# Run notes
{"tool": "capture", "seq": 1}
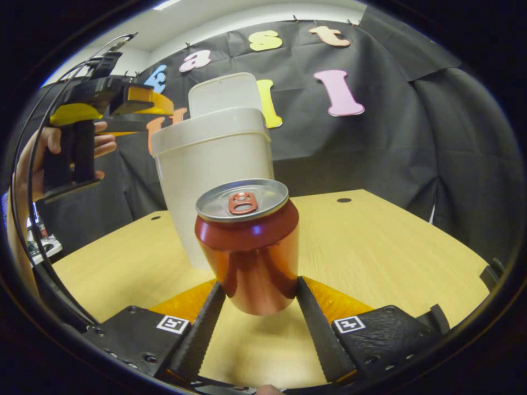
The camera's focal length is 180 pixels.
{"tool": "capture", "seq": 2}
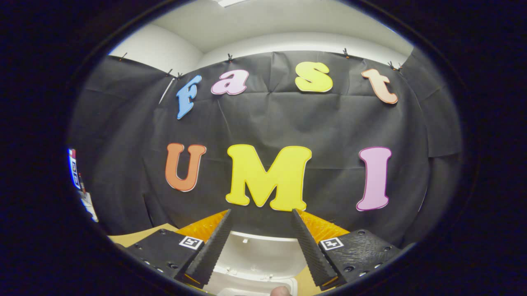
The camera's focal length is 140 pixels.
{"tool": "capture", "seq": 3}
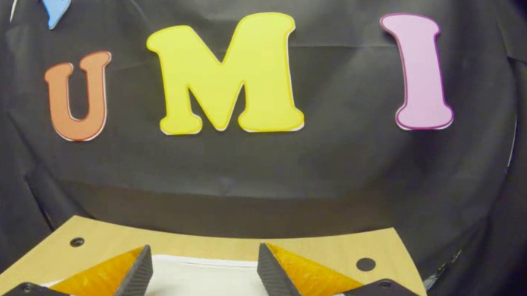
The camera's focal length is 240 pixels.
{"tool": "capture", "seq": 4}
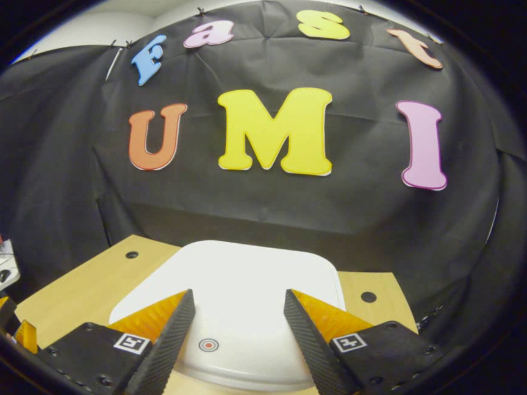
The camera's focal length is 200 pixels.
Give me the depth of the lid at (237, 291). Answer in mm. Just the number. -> 166
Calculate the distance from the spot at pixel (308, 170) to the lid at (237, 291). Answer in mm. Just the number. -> 442
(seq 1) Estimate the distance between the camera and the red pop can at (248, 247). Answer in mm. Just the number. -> 78
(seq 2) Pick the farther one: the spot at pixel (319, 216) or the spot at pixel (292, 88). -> spot at pixel (292, 88)
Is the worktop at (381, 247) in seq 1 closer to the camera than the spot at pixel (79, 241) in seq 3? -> yes
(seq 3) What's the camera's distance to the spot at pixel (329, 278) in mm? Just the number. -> 98
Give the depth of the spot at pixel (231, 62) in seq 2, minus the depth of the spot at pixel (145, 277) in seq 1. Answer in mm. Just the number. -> 394
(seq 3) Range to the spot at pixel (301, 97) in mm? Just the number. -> 481
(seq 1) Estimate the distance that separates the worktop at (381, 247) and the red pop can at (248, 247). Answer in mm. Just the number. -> 305
